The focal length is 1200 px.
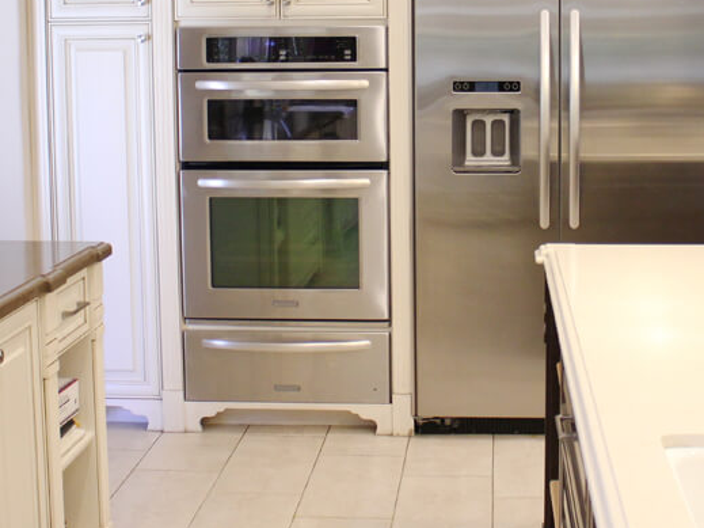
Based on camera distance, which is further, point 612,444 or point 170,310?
point 170,310

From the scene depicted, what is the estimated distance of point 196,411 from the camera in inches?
172

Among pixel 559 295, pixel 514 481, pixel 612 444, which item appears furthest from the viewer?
pixel 514 481

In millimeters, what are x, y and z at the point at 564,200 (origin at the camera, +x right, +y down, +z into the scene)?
(720, -215, 4012)

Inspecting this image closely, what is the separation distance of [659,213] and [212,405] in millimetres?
1710

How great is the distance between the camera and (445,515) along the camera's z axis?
11.7ft

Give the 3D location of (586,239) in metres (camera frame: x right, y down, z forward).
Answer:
(0.80, -0.08, 4.04)

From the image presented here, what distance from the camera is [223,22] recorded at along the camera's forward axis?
13.5ft

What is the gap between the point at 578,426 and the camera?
1.69 meters

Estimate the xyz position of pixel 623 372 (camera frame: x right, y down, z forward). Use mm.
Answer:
(426, 170, 1883)

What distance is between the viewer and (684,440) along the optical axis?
1.59m

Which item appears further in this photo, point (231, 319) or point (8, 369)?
point (231, 319)

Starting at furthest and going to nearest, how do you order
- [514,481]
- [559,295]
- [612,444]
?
[514,481] → [559,295] → [612,444]

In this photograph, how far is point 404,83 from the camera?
4035 millimetres

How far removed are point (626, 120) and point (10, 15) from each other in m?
2.16

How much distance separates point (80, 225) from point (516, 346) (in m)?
1.60

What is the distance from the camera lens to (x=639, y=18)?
12.7 feet

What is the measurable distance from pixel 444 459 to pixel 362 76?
4.29ft

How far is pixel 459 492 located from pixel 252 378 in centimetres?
93

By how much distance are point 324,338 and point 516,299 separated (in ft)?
2.24

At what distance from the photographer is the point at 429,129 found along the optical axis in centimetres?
404

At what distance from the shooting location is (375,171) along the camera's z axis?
4.12 metres

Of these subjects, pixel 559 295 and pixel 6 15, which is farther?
pixel 6 15
